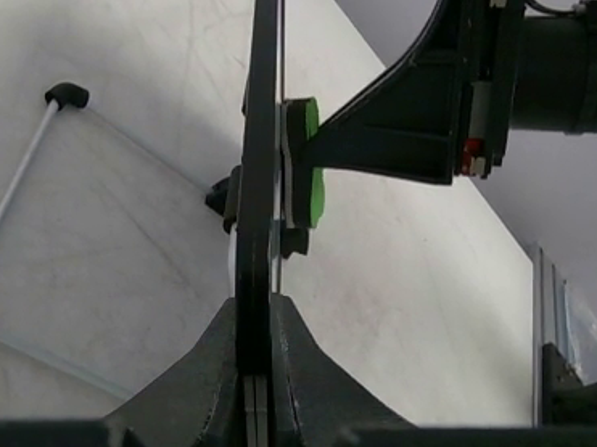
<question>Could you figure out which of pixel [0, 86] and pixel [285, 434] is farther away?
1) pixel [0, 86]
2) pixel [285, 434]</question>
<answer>1) pixel [0, 86]</answer>
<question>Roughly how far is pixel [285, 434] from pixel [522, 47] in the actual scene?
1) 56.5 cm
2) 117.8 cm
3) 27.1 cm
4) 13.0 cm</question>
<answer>3) 27.1 cm</answer>
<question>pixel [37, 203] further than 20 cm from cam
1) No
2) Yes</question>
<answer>2) Yes</answer>
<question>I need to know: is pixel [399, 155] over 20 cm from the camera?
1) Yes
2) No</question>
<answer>1) Yes</answer>
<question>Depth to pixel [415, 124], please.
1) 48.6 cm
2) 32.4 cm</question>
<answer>2) 32.4 cm</answer>
